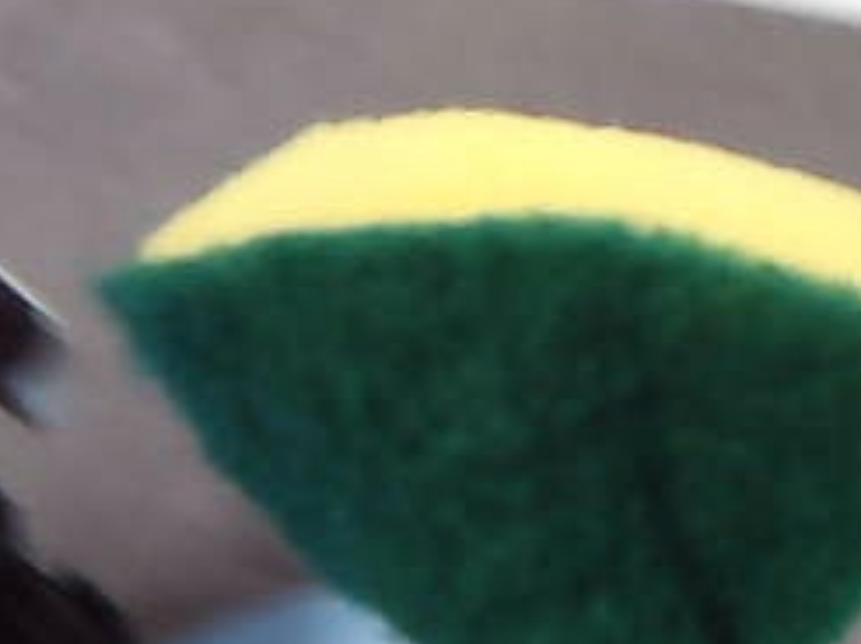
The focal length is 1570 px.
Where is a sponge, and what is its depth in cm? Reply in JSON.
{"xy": [610, 407], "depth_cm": 10.2}
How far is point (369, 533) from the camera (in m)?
0.105
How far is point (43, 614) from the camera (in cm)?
41.0
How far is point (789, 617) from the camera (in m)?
0.113
